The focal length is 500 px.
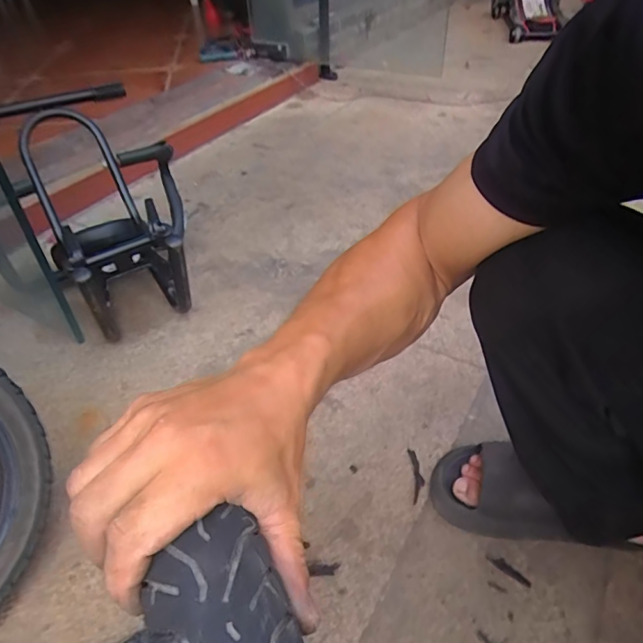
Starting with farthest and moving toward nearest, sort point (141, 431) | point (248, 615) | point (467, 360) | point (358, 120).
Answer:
point (358, 120) > point (467, 360) > point (141, 431) > point (248, 615)

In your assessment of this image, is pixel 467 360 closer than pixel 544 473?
No

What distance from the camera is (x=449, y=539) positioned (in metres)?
0.582

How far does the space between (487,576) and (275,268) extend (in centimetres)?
63.5

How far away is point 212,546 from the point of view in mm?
213

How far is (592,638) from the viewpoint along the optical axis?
49.8 cm

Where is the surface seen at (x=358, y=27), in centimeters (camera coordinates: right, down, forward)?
(15.3, -122.0, 206.3)

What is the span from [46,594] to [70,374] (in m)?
0.330

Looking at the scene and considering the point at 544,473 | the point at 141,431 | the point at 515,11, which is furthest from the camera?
the point at 515,11

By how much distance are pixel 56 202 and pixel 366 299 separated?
3.146 ft

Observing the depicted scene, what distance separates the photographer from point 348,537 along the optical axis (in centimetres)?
58.4

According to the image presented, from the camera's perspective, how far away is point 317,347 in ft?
0.954

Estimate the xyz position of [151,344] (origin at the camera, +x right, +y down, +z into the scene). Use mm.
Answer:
(-283, 38, 828)

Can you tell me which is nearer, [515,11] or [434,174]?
[434,174]

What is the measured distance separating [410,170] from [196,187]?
0.550 m

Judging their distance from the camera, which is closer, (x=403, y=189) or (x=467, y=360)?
(x=467, y=360)

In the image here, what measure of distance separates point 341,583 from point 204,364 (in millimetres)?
391

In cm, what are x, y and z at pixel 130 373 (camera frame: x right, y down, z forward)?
(-29.9, 8.1, 77.9)

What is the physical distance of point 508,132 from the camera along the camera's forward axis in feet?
0.981

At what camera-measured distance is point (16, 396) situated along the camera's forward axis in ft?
1.768

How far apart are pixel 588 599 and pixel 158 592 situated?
0.506m

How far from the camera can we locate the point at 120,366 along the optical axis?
2.589 ft

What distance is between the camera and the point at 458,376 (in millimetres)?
757
